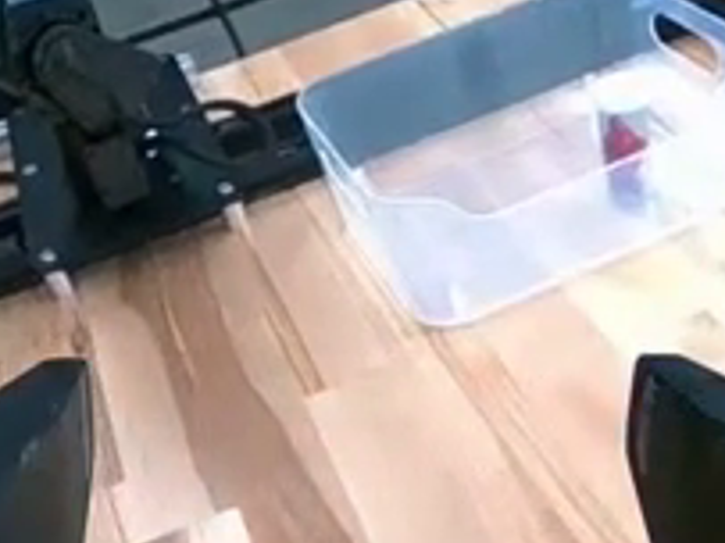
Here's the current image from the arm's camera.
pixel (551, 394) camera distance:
495 millimeters
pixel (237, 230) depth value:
637 millimeters
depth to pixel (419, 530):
454 millimeters
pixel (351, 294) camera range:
575 millimeters
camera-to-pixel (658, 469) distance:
102 millimeters
